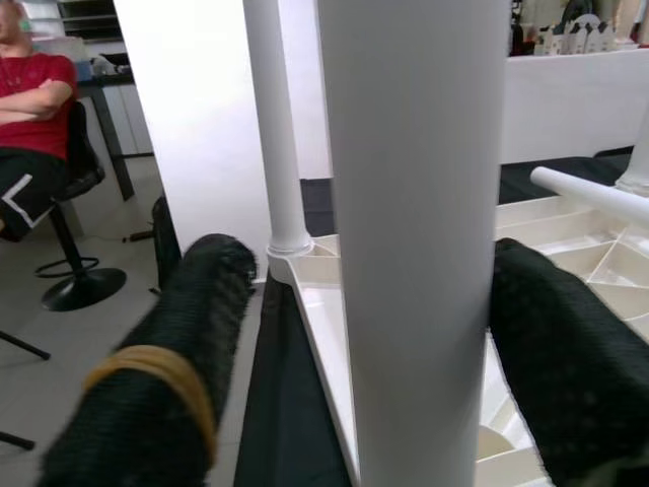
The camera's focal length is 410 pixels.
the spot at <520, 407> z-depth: 8 centimetres
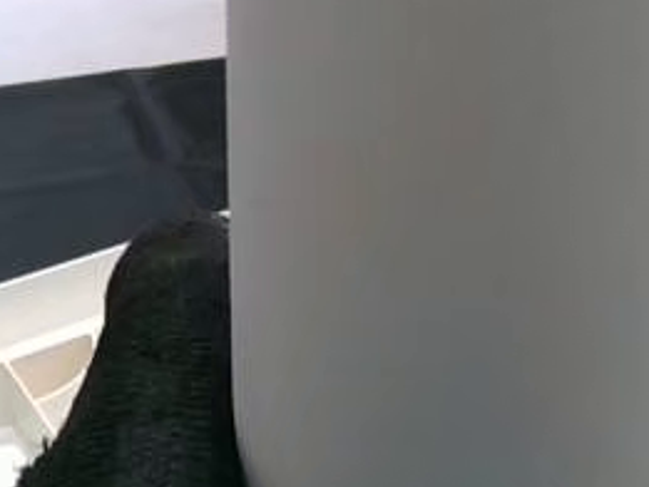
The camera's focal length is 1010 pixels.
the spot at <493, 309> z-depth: 5 centimetres
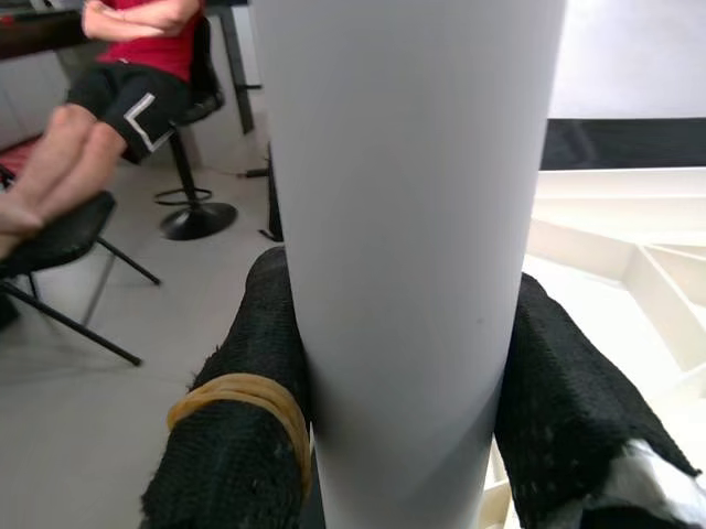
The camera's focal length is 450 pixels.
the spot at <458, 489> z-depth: 8 centimetres
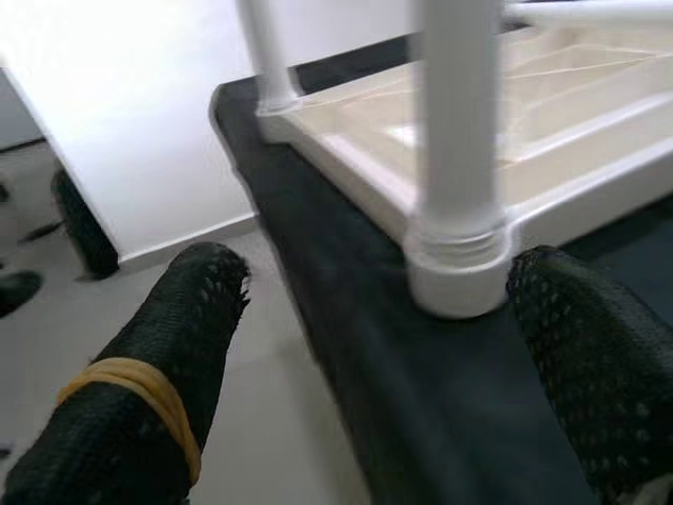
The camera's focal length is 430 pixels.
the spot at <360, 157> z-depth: 34 centimetres
